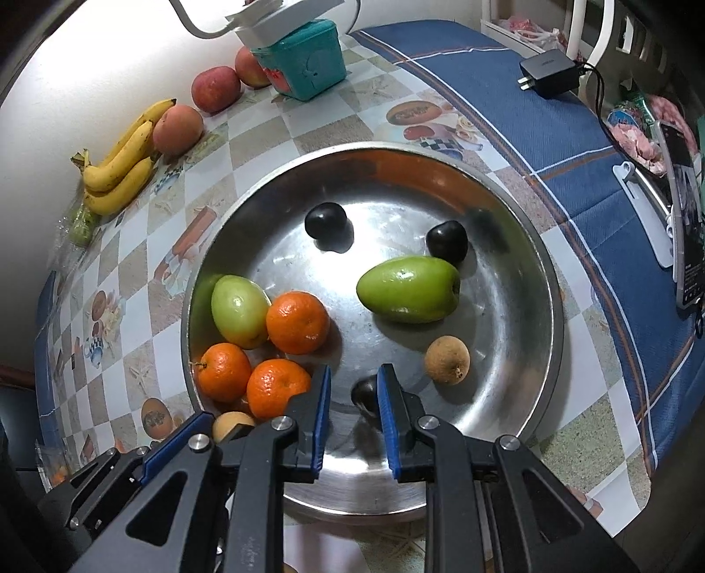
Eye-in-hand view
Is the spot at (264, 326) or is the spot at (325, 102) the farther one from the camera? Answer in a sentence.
The spot at (325, 102) is further away.
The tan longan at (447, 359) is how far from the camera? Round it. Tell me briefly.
Roughly 13 cm.
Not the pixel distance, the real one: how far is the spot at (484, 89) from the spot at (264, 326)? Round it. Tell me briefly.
~32 cm
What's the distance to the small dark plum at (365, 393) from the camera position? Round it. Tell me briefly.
Depth: 14 cm.
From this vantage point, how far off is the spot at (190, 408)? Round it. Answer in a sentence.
Its depth is about 18 cm.
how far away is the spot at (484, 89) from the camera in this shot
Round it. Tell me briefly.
20 cm or so.
